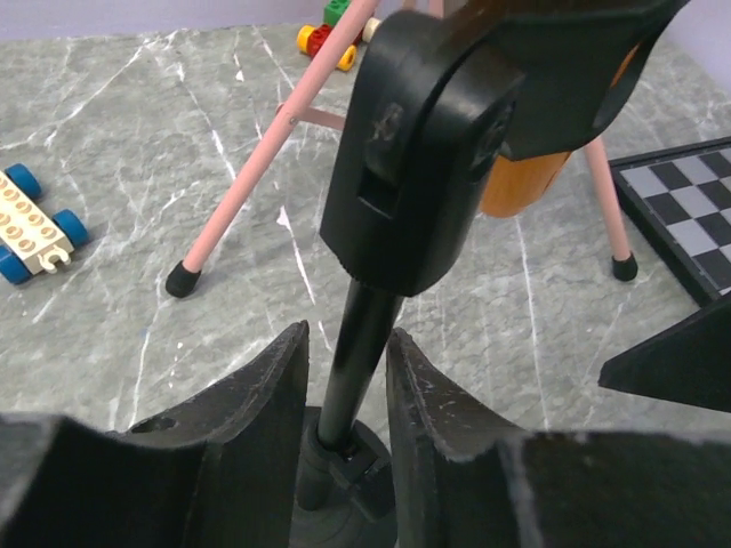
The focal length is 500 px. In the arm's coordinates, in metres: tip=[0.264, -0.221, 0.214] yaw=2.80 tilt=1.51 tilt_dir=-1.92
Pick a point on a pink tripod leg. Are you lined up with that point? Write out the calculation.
Pink tripod leg: at (624, 259)
Spot straight below the gripper: (348, 335)
Error right in the picture ≈ 0.249 m
Error up in the picture ≈ 0.185 m
Picture right, in the arm's axes = (cos(yaw), sin(yaw)) = (cos(2.80), sin(2.80)) = (-0.942, 0.335)
Picture up, in the arm's axes = (-sin(yaw), cos(yaw)) = (-0.335, -0.942)
Move = error right * picture right + error up * picture up = 0.249 * (-0.942, 0.335) + 0.185 * (-0.335, -0.942) = (-0.297, -0.091) m
New position = tip + move = (0.264, -0.221) + (-0.297, -0.091) = (-0.033, -0.312) m
Distance to move = sqrt((-0.297)^2 + (-0.091)^2) = 0.311 m
Lined up (within 0.02 m)? 0.311 >= 0.02, so no
